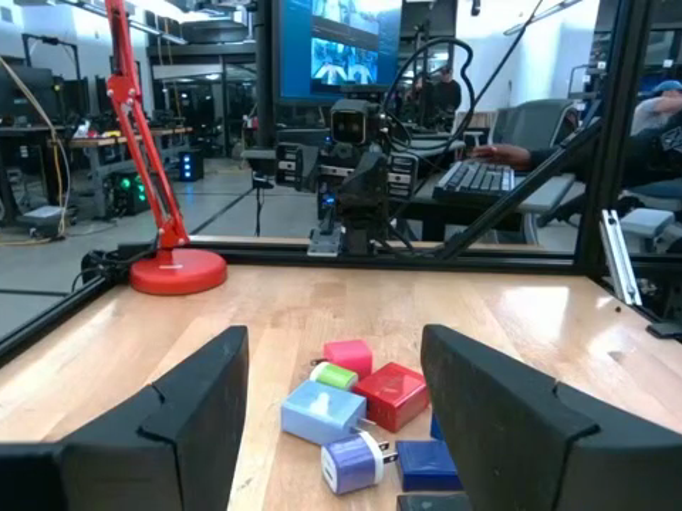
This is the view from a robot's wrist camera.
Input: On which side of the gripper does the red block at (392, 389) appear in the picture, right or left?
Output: right
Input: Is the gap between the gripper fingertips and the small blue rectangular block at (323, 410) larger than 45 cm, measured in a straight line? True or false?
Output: false
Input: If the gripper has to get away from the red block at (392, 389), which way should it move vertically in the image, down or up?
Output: up
